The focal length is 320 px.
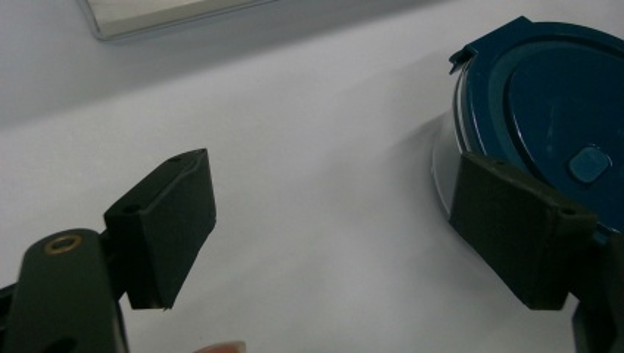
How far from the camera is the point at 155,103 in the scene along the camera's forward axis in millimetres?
194

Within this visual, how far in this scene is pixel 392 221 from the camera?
18.6 centimetres

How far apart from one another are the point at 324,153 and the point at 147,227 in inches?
5.44

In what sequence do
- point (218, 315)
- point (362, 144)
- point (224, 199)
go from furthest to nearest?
point (362, 144) → point (224, 199) → point (218, 315)

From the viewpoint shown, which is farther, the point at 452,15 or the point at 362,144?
the point at 452,15

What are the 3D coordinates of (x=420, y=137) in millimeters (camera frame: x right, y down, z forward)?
(73, -27, 216)

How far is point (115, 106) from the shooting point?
18.9cm

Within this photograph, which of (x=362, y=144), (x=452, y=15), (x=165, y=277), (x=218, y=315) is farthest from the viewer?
(x=452, y=15)

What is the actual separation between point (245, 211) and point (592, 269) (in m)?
0.144

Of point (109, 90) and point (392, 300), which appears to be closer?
point (392, 300)

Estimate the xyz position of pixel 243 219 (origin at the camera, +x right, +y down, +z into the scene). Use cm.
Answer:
(-3.7, 2.3, 17.2)

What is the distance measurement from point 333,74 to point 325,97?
0.022m

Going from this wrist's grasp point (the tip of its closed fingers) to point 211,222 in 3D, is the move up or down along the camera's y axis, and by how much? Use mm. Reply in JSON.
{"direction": "down", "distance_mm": 19}

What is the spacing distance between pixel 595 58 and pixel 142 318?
263mm

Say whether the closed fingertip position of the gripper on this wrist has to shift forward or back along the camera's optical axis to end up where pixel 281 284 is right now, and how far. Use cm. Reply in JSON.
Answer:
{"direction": "forward", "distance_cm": 5.4}

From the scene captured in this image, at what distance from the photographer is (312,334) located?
15.4 centimetres

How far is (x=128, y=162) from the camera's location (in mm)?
175

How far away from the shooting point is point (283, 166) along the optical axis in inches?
7.47

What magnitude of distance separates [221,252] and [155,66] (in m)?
0.130

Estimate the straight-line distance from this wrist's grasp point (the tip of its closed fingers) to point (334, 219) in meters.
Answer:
0.079

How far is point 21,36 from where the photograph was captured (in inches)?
7.83

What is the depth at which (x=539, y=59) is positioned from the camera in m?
0.163

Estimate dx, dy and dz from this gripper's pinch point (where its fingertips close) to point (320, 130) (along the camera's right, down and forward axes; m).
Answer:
(0.000, -0.025, 0.097)

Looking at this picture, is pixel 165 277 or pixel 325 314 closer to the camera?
pixel 165 277

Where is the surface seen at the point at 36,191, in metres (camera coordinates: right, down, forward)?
(-0.141, 0.008, 0.161)

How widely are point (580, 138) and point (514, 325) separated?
103mm

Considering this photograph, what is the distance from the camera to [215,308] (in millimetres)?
152
